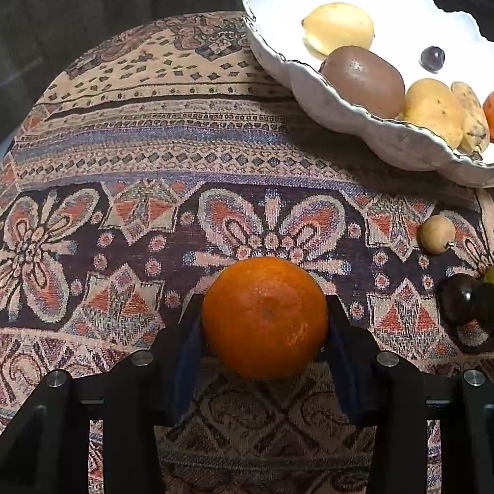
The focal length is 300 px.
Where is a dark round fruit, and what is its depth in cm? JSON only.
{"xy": [454, 291], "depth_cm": 13.5}
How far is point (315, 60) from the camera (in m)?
0.231
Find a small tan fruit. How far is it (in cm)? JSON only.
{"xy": [438, 231], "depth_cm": 15.1}
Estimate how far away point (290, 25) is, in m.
0.221
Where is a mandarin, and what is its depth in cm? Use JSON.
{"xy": [263, 311], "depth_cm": 9.2}
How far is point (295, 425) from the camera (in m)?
0.116
